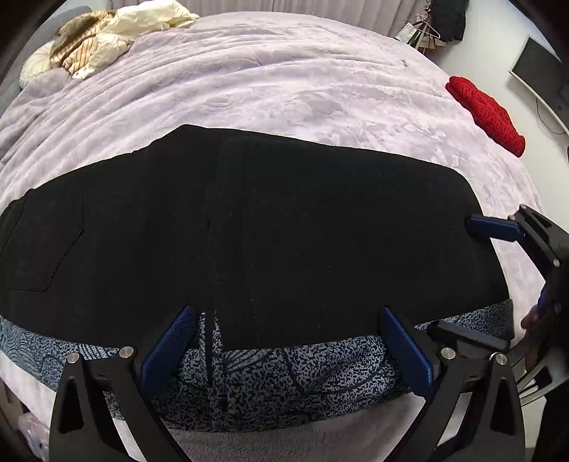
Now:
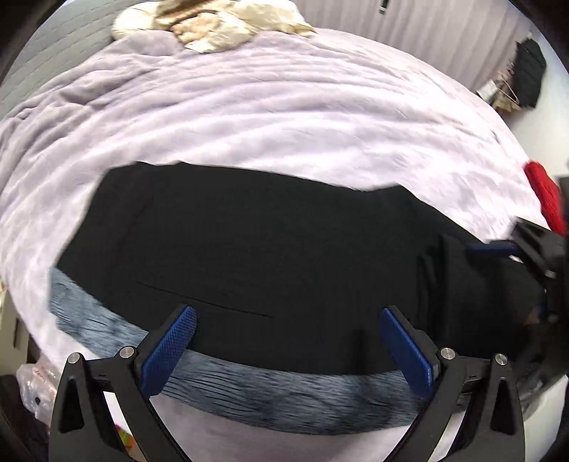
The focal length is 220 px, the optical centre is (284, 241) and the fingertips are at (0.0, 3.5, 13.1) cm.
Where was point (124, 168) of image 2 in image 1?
[5, 210]
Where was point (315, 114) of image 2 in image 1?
[156, 94]
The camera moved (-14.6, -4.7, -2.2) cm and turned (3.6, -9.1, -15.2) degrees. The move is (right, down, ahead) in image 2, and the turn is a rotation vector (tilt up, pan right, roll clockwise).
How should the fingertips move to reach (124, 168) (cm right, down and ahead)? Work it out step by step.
Same point in image 1: (5, 210)
Lens distortion: too large to triangulate
Depth ≈ 17.4 cm
Right of the camera ≈ -16.7 cm
Down from the camera ≈ -7.6 cm
From the fingertips = (right, down, depth) − fingertips = (-16.7, -7.6, 17.4) − (0.0, 3.5, 13.1) = (-16.7, -11.1, 4.3) cm
Between the fingers? no
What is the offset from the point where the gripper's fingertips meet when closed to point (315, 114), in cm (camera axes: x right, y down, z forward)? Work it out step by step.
Same point in image 1: (156, 94)
Lens distortion: too large to triangulate
Depth ≈ 26.9 cm
Right of the camera ≈ 4.4 cm
Down from the camera ≈ -17.7 cm
From the fingertips = (right, down, depth) − fingertips = (4.4, -17.7, 26.9) − (0.0, 3.5, 13.1) = (4.4, -21.2, 13.8) cm
Between the fingers? no
